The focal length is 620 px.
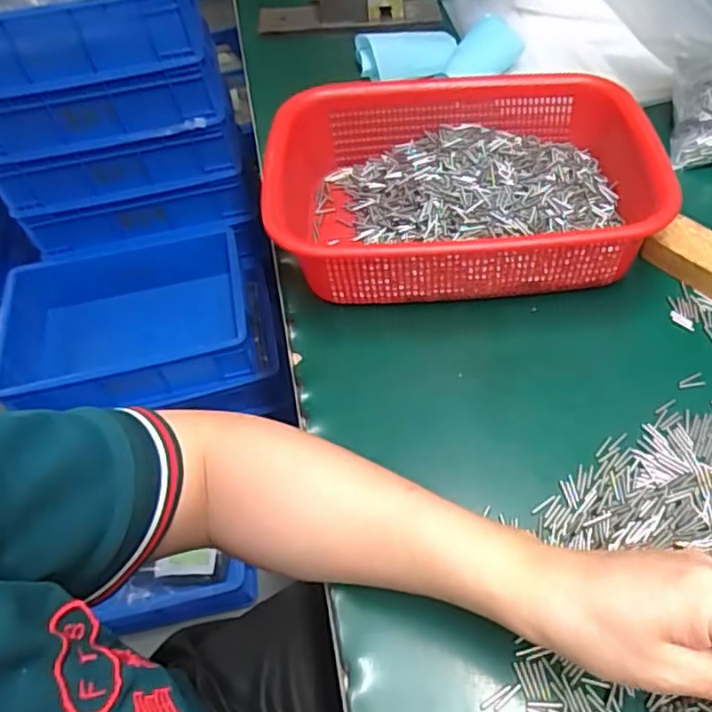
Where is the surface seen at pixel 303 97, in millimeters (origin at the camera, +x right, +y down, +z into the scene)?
(-40, -210, 519)

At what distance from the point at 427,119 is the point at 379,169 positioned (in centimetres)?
5.9

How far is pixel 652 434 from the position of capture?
37.1 centimetres

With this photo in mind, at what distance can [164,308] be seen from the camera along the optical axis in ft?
4.162

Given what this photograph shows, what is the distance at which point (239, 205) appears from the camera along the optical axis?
47.83 inches

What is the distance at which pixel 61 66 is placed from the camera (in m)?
0.972

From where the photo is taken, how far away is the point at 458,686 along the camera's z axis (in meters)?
0.303

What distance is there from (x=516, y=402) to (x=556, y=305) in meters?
0.094

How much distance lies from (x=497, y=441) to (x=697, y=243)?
22.6 cm

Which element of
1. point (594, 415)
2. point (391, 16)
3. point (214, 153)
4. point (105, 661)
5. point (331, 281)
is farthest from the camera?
point (214, 153)

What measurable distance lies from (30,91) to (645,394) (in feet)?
3.238

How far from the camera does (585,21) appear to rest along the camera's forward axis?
0.684 metres

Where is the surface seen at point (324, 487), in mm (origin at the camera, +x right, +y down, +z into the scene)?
(-15, 68, 320)

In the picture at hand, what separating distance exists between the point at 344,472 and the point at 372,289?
0.534ft

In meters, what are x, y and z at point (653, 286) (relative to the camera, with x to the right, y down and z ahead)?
(0.227, -0.053, 0.447)

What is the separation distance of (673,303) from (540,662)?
0.906 ft

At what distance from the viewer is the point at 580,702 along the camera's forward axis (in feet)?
0.940

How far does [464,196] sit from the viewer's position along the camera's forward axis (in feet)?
1.549

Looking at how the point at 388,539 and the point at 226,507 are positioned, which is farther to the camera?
the point at 226,507

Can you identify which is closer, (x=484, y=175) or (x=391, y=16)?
(x=484, y=175)

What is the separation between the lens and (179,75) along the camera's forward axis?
3.330 feet

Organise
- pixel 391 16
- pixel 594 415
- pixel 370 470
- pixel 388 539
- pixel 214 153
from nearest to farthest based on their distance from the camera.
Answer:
pixel 388 539 → pixel 370 470 → pixel 594 415 → pixel 391 16 → pixel 214 153

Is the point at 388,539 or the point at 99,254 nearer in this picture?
the point at 388,539
